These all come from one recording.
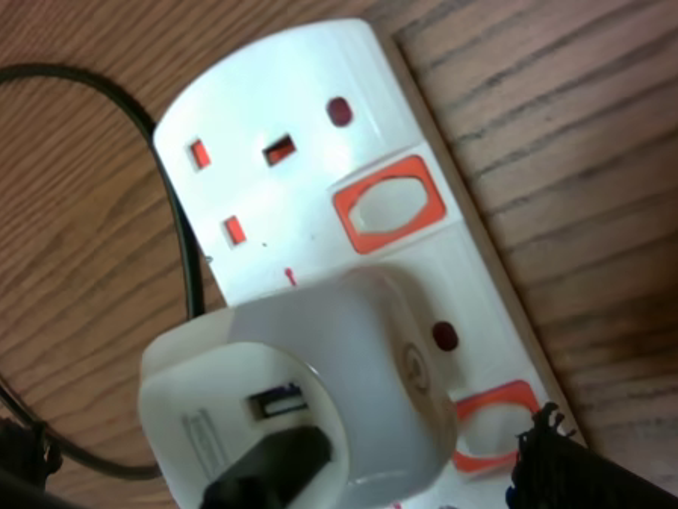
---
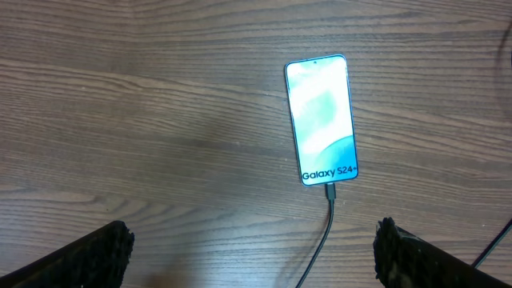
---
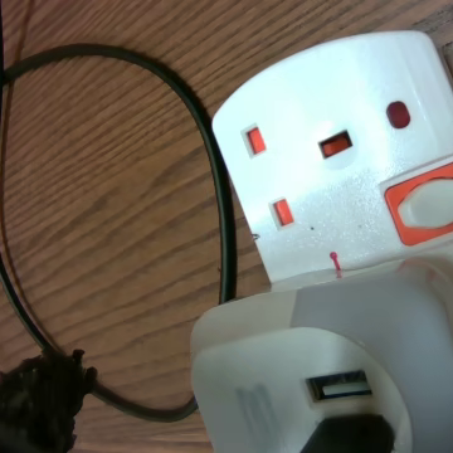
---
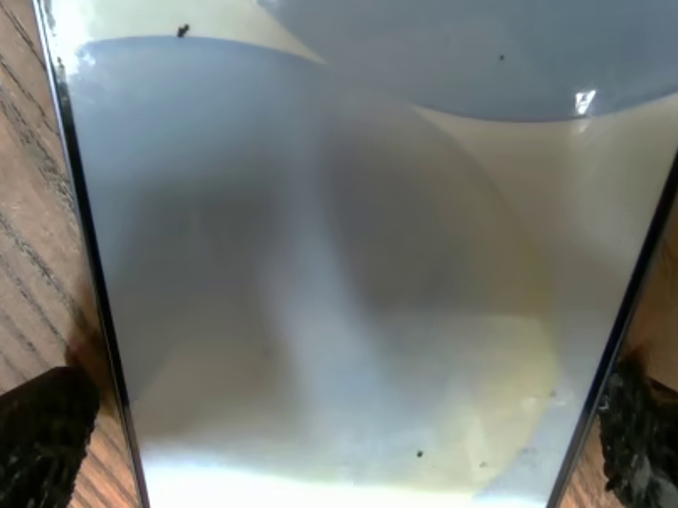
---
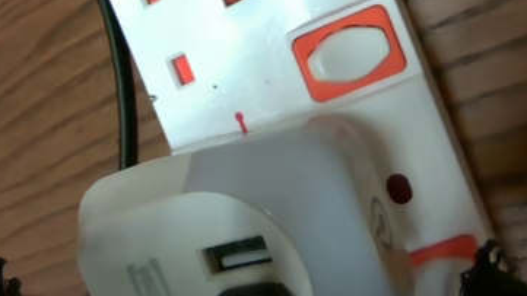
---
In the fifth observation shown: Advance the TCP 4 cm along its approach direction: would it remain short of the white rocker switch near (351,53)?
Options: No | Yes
No
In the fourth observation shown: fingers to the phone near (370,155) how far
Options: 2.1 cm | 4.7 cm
4.7 cm
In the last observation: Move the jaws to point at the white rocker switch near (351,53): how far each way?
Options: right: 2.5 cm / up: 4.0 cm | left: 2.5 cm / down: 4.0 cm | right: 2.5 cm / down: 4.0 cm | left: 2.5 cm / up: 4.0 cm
right: 2.5 cm / up: 4.0 cm
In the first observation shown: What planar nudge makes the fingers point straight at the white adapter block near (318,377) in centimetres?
right: 0.6 cm / up: 1.9 cm
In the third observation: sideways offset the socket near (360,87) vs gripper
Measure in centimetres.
right: 2.0 cm
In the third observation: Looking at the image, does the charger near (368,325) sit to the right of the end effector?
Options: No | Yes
Yes
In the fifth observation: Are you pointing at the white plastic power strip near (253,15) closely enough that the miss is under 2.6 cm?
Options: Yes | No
No
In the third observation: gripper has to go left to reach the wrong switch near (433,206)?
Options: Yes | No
No
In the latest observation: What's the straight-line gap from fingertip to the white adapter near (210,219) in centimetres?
1.9 cm
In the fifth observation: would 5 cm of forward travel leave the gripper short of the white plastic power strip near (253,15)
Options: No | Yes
No
